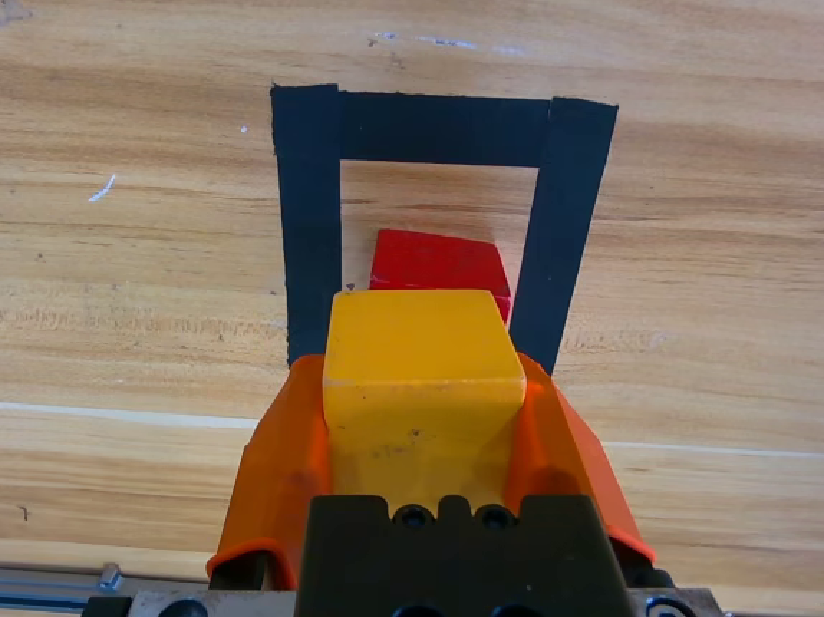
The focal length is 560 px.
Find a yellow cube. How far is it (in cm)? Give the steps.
Location: (424, 376)
Endpoints: (323, 401), (523, 401)
Size in pixels = 523 - 323 = 200 px
Actual size ~ 4.2 cm
Depth = focal length * actual size / size in pixels = 560 * 4.2 / 200 = 11.8 cm
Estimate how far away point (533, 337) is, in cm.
20.8
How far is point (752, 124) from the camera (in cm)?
16.5
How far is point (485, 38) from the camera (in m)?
0.156
